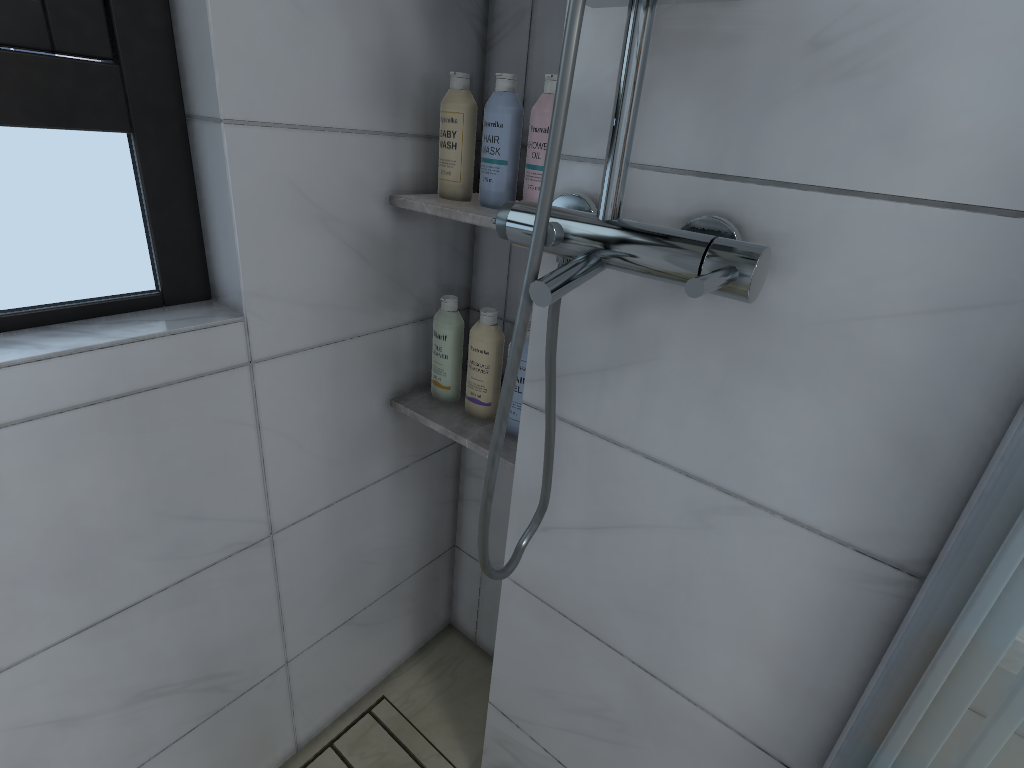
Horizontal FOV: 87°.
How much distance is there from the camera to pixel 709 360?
540 mm

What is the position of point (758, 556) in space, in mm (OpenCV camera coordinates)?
(257, 180, 565)

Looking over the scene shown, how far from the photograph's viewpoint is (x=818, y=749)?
1.913ft

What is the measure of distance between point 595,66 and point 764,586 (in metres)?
0.556

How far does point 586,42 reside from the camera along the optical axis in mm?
529

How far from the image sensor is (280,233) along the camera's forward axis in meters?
0.716

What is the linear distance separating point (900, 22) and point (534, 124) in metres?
0.418

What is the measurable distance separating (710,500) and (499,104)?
577mm

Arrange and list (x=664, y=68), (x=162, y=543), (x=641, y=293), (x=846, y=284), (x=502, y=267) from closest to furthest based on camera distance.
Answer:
(x=846, y=284), (x=664, y=68), (x=641, y=293), (x=162, y=543), (x=502, y=267)

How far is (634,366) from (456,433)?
1.258 feet

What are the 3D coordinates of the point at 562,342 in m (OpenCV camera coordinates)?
(0.060, -0.049, 0.646)

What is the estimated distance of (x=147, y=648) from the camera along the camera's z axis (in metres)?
0.766

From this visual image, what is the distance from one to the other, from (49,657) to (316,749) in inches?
24.91

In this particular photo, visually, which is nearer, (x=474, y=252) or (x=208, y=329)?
(x=208, y=329)

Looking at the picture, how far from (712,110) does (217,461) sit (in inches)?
28.97

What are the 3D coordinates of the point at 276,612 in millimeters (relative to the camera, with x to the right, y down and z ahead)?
(-406, 394, 934)

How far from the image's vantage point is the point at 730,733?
65.1 centimetres

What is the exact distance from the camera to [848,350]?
461 mm

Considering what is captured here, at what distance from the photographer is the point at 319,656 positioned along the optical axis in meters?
1.062

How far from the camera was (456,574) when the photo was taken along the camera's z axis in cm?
134.7

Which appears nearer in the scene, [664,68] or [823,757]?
[664,68]

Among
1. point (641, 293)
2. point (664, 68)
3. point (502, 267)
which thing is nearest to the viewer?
point (664, 68)

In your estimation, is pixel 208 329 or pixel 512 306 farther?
pixel 512 306
